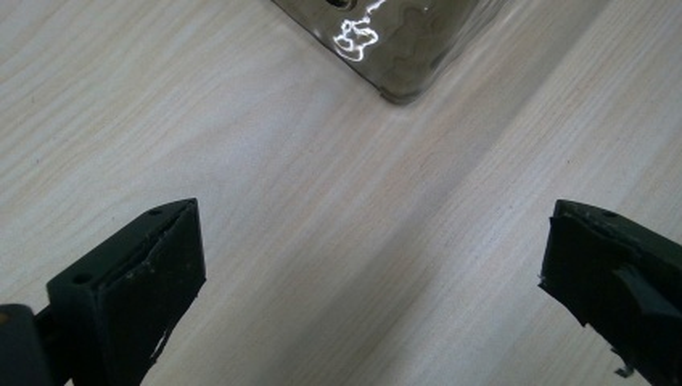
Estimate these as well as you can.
How far is the tray at (402, 49) from where the picture was taken? Answer in m. Just the number.
0.117

Work out how far point (475, 340) is from the camera's viewpoint. Answer in m. Just the number.
0.135

Distance of point (439, 295) from the lens? Answer in m. Just the number.
0.137

distance from camera to point (290, 336)? Answer in m. Just the number.
0.132

